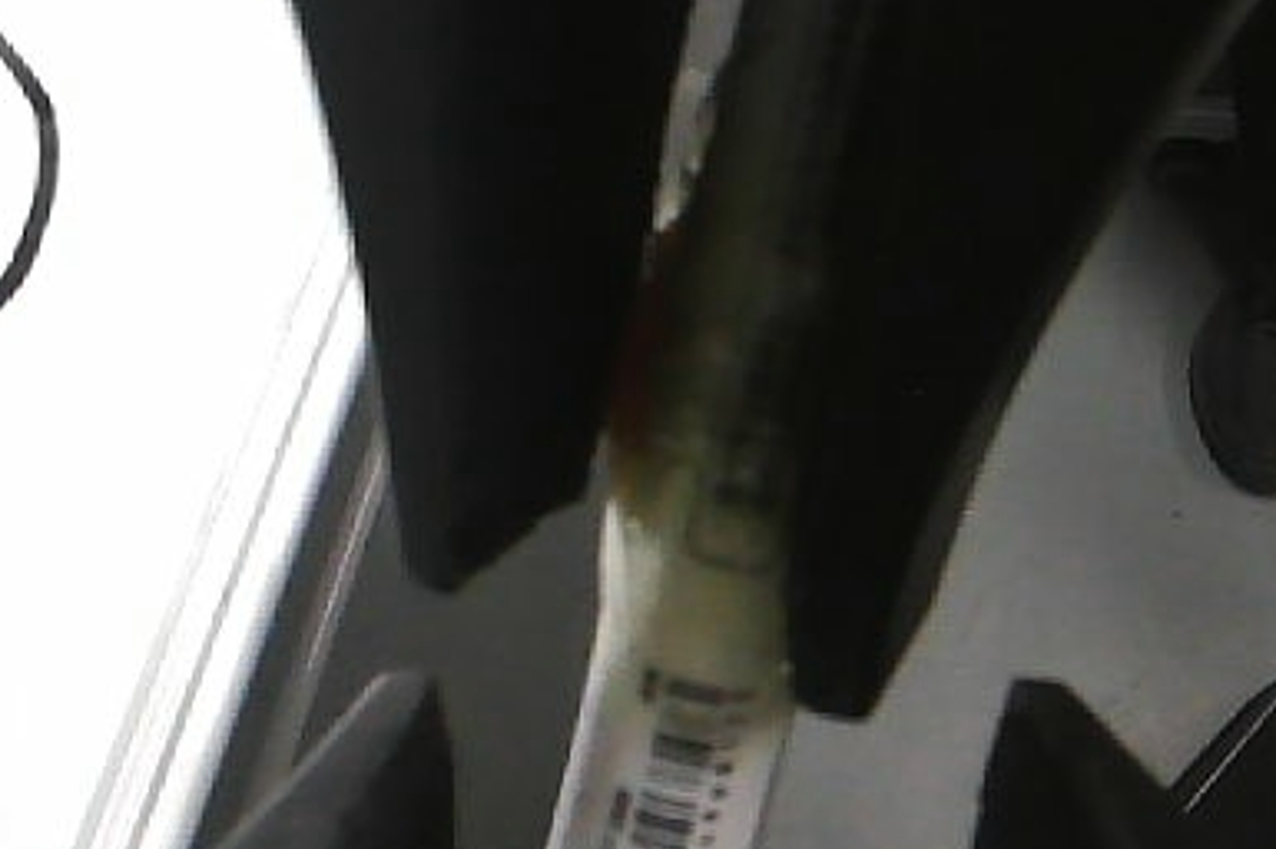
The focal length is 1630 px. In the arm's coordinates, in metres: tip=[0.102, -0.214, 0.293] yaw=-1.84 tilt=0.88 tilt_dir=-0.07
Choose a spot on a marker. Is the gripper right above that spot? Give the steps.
Marker: pixel (654, 847)
Where the gripper would land: (712, 793)
Gap right in the image ≈ -0.003 m
Gap up in the image ≈ -0.006 m
Image right, in the arm's axes = (cos(yaw), sin(yaw)) = (cos(-1.84), sin(-1.84)) = (-0.266, -0.964)
Image up, in the arm's axes = (-sin(yaw), cos(yaw)) = (0.964, -0.266)
Move = gap right × image right + gap up × image up = -0.003 × (-0.266, -0.964) + (-0.006) × (0.964, -0.266) = (-0.005, 0.004) m
Target = tip + move = (0.102, -0.214) + (-0.005, 0.004) = (0.097, -0.210) m
Distance to move = √((-0.005)² + 0.004²) = 0.006 m
Lined up (within 0.02 m)? 0.006 < 0.02, so yes
